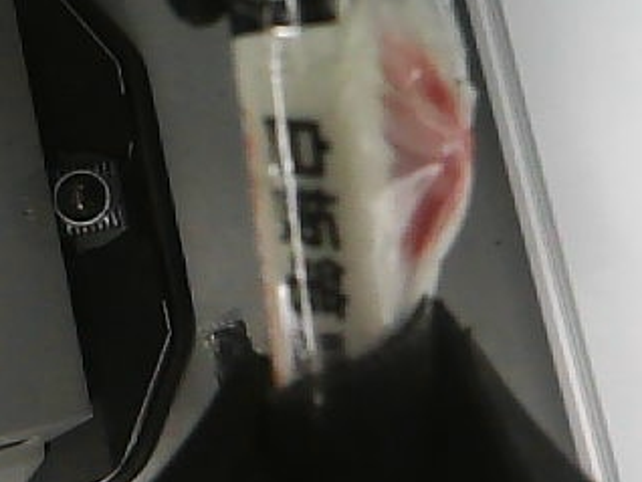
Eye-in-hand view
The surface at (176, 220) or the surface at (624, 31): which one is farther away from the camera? The surface at (176, 220)
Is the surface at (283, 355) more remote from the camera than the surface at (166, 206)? No
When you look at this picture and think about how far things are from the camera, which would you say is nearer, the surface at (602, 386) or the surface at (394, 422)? The surface at (394, 422)
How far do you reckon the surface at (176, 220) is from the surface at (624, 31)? 30.4 inches
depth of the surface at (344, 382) 4.1 inches
